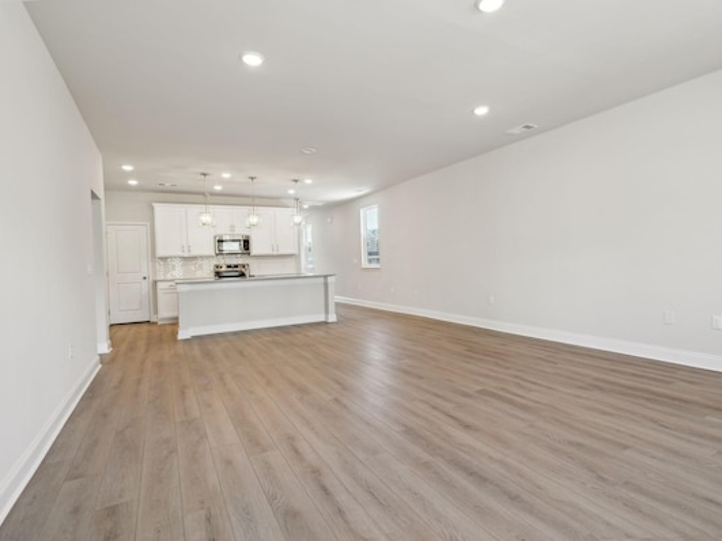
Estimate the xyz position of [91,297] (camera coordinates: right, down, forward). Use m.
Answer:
(-2.95, 0.29, 4.25)

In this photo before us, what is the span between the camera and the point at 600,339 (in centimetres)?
434

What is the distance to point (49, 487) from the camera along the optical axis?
2.00 metres

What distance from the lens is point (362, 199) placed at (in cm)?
950

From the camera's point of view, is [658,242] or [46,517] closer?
[46,517]

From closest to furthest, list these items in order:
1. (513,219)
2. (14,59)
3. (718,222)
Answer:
(14,59)
(718,222)
(513,219)

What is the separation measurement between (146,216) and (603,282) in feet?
27.8

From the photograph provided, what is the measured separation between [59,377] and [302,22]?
306 cm

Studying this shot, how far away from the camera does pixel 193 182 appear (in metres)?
7.47

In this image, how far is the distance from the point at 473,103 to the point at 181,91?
291 cm

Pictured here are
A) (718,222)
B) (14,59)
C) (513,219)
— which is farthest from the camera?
(513,219)

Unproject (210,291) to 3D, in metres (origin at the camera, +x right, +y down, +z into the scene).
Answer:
(-2.46, 0.34, 6.24)

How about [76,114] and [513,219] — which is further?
[513,219]

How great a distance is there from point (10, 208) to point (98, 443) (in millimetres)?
1502

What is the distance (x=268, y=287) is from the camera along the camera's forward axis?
6726 millimetres

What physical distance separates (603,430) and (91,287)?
5.03m

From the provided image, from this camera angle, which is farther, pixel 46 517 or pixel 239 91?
pixel 239 91

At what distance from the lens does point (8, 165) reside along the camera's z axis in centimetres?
203

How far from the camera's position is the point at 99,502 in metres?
1.85

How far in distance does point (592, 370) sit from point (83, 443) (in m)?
4.19

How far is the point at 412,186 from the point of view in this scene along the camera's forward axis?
7.65 meters

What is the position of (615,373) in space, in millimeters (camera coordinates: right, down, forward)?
(2438, 980, 3459)

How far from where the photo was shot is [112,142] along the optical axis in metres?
4.92
